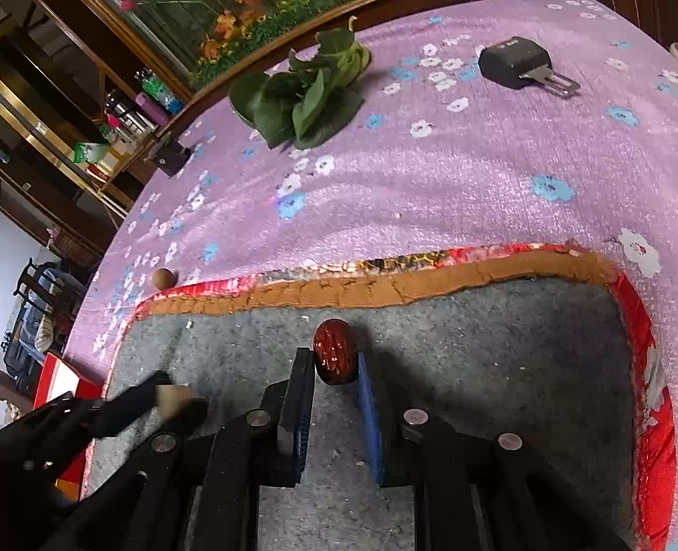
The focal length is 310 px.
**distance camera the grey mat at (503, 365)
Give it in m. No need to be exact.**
Approximately 0.10 m.

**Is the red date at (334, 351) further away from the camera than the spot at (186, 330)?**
No.

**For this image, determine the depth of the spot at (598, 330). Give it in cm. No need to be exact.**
Approximately 8 cm.

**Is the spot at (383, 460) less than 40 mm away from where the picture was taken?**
No.

